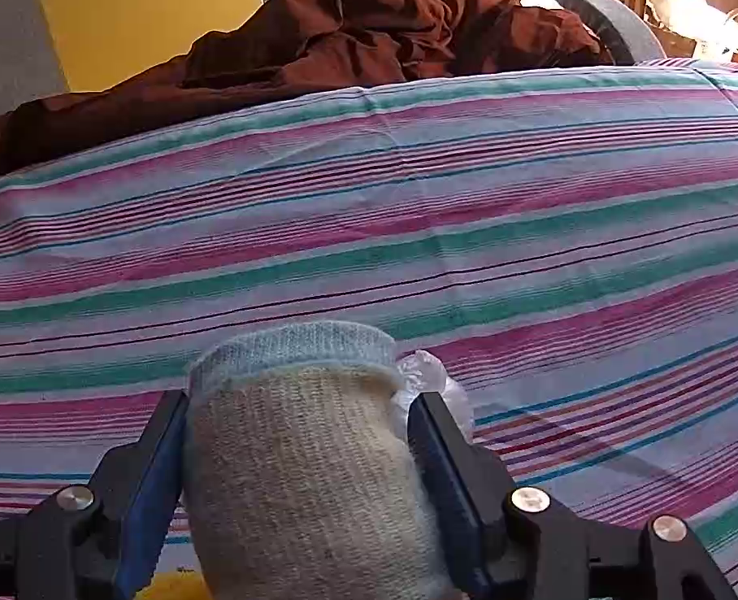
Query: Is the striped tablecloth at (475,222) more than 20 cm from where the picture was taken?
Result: yep
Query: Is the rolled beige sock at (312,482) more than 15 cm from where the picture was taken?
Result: nope
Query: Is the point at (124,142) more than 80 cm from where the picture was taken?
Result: nope
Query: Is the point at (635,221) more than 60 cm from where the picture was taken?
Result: nope
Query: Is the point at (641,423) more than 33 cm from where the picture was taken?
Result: nope
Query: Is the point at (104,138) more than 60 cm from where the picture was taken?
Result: nope
